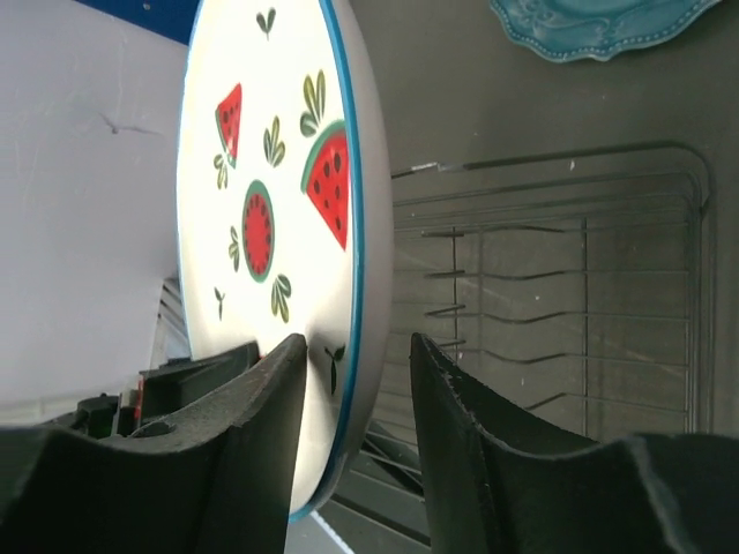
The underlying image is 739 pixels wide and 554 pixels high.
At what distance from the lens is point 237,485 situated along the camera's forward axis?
65 millimetres

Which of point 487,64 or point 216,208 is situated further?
point 487,64

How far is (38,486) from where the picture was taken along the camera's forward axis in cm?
3.2

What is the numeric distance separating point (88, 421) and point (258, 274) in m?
0.223

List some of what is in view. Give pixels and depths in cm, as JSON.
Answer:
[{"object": "rack", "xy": [554, 312], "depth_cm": 35.7}]

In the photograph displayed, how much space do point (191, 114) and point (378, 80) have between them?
297 mm

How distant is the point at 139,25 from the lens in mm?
617

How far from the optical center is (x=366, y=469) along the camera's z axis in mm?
499

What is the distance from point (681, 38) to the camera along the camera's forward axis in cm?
29.7

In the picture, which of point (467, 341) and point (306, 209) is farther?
point (467, 341)

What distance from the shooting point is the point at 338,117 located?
0.119 meters

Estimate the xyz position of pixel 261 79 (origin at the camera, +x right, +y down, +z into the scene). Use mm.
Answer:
(-40, -75, 168)

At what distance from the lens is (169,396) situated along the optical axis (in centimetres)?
23.2

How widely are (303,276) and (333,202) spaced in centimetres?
3.3

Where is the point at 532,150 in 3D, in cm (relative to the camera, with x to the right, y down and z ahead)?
(13.3, -10.6, 36.7)

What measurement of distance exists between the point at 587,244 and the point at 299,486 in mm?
287

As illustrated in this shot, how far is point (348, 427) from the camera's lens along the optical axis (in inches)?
4.40

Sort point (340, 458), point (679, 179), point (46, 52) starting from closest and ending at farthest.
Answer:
point (340, 458), point (679, 179), point (46, 52)
